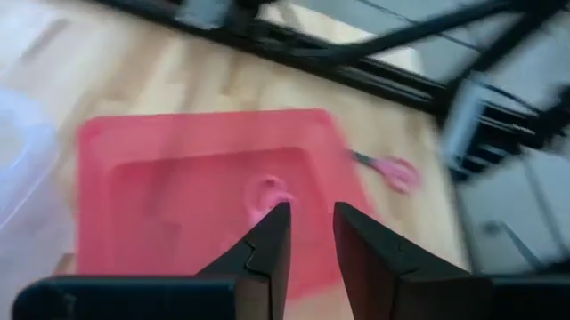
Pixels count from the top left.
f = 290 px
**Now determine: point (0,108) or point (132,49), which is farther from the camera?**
point (132,49)

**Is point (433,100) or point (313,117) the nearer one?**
point (313,117)

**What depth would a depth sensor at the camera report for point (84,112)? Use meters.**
0.313 metres

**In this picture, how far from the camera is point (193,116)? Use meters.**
0.281 metres

